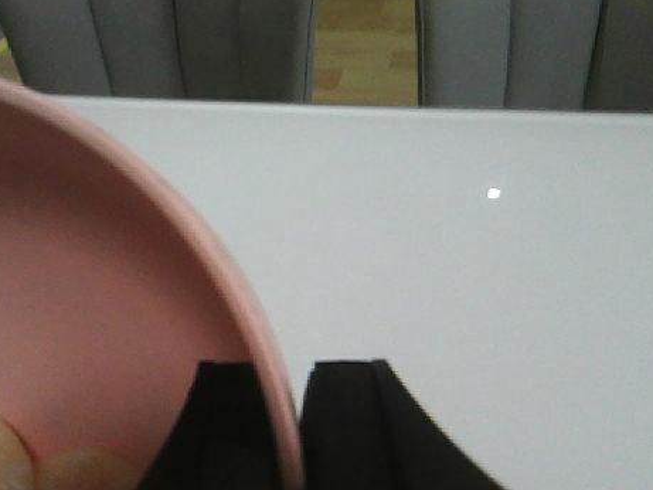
Operator: Looking at this photo, what's the depth of pixel [322, 466] in mm?
Robot: About 90 millimetres
Operator: Distance between pixel [220, 452] and pixel [322, 466] please
(Unit: mm)
Robot: About 13 millimetres
Operator: depth of pixel [235, 19]
(Unit: mm)
Robot: About 998 millimetres
Operator: How far does pixel [587, 282] lie from the point of view of this shot in mm?
Robot: About 434 millimetres
